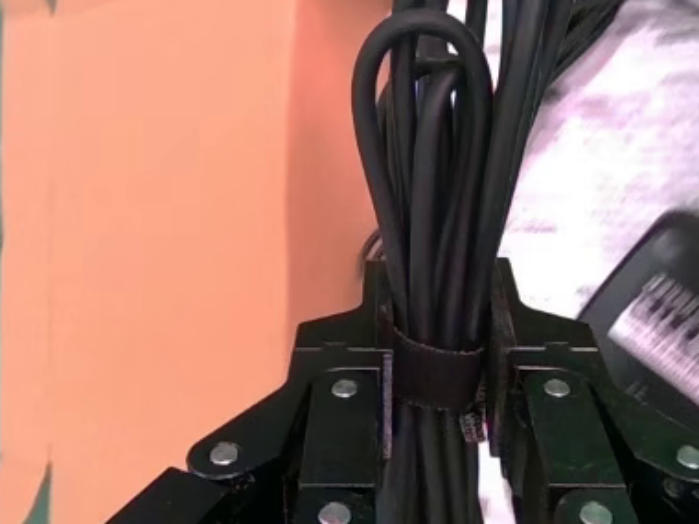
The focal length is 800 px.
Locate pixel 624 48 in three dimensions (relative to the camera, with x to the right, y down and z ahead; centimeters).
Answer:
(8.2, -6.4, 23.5)

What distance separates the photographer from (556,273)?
0.842ft

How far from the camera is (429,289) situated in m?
0.143

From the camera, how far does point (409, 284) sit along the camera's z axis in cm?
14.6

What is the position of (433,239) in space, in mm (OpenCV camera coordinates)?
(15, -4, 141)

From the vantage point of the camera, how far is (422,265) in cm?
14.2

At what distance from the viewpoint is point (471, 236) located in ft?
0.460

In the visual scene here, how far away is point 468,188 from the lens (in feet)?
0.453

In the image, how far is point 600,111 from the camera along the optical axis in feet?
0.795

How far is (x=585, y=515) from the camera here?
0.304 ft

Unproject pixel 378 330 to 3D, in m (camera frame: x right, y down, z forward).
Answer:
(0.005, 0.012, 0.146)

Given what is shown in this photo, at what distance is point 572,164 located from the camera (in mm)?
250
